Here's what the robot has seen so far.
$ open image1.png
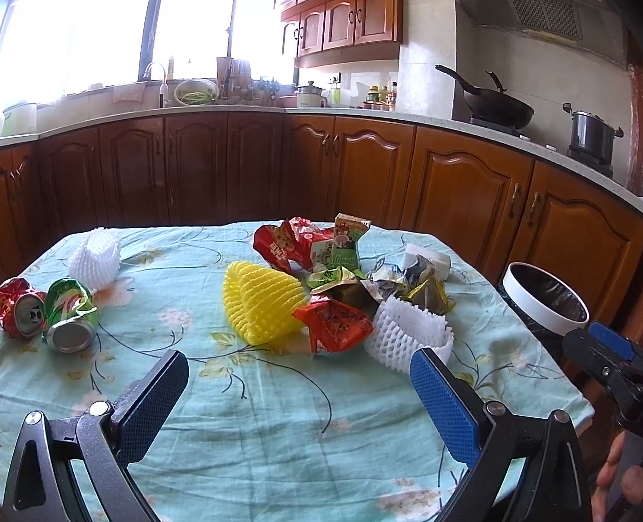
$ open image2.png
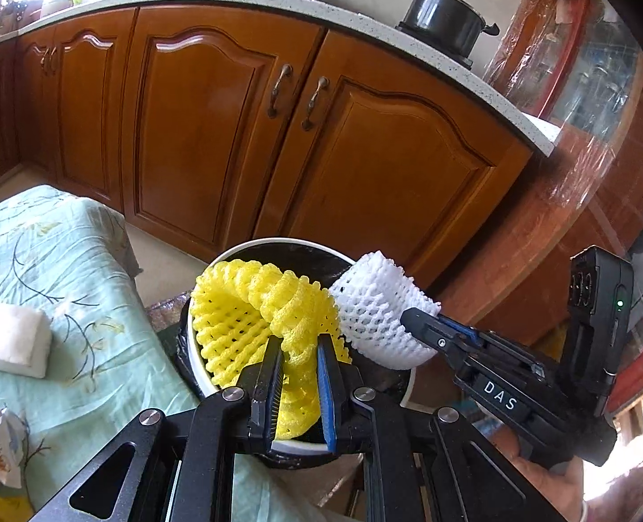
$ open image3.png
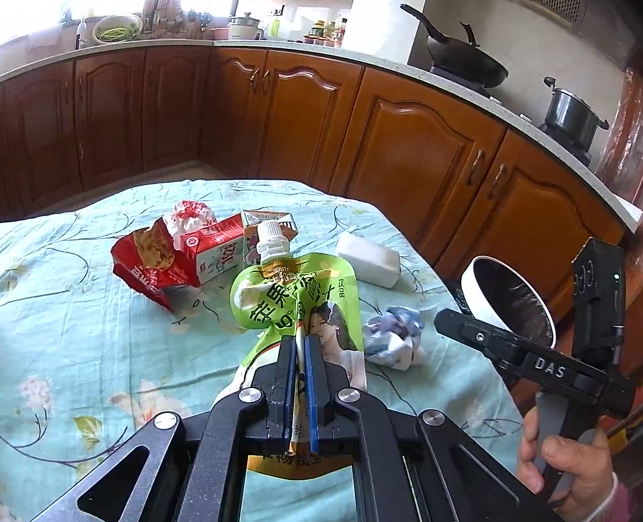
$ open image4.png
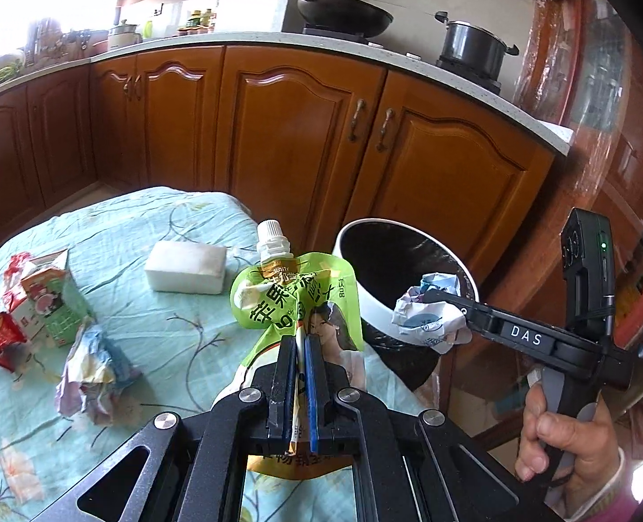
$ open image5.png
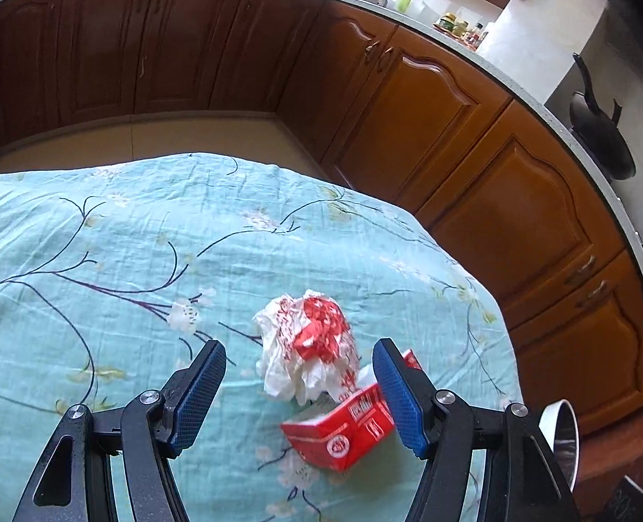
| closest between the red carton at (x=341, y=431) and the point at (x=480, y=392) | the red carton at (x=341, y=431) |
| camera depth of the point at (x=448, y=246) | 0.768 m |
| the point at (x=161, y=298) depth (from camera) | 0.159 m |
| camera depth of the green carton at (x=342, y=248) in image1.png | 0.380 m |
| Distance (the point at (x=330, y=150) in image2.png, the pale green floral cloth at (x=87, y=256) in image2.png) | 0.458 m |
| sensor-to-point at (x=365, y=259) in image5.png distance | 0.275 m |
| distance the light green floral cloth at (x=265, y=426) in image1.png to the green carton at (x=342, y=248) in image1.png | 0.257 m |
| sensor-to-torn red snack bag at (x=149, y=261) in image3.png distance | 0.211 m |
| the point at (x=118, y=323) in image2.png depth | 0.169 m |
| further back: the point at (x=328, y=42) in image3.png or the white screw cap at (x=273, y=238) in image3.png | the point at (x=328, y=42) in image3.png |
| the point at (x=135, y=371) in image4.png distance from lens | 0.168 m |
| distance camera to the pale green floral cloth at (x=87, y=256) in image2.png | 0.191 m |
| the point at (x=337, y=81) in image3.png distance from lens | 0.785 m |
